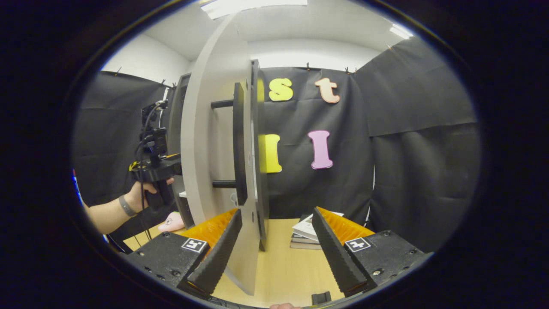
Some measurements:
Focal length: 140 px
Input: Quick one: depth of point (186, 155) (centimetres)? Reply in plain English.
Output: In this image, the depth of point (186, 155) is roughly 9.6 cm.
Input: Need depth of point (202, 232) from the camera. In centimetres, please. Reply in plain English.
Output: The z-distance from the camera to point (202, 232) is 7.7 cm.
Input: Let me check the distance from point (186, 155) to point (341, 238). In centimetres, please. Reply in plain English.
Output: A straight line from point (186, 155) to point (341, 238) would be 13.9 cm long.
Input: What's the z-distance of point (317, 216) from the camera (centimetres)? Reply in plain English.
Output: Point (317, 216) is at a depth of 11.9 cm.
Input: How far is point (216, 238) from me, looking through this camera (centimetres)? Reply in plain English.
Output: The z-distance from the camera to point (216, 238) is 7.4 cm.
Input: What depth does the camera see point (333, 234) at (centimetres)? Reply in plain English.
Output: The depth of point (333, 234) is 7.8 cm.
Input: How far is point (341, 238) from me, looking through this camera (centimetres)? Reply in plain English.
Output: The estimated depth of point (341, 238) from the camera is 7.3 cm.
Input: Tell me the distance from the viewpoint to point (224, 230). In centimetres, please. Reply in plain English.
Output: The depth of point (224, 230) is 8.8 cm.
